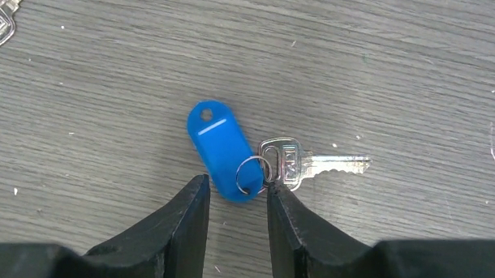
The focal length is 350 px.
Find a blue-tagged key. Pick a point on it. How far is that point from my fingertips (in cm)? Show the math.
Where the fingertips would meet: at (237, 188), depth ≈ 14.9 cm
Blue-tagged key: at (218, 139), depth ≈ 15.5 cm
Ahead = object depth − fingertip depth = 15.5 − 14.9 = 0.6 cm
Right of the fingertips ≈ -0.8 cm
Down from the fingertips ≈ -2.1 cm
Total distance = √(ahead² + right² + down²) = √(0.6² + (-0.8)² + (-2.1)²) = 2.3 cm
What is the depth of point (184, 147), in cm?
16.2
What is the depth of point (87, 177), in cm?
16.0
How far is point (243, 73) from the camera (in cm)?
16.3
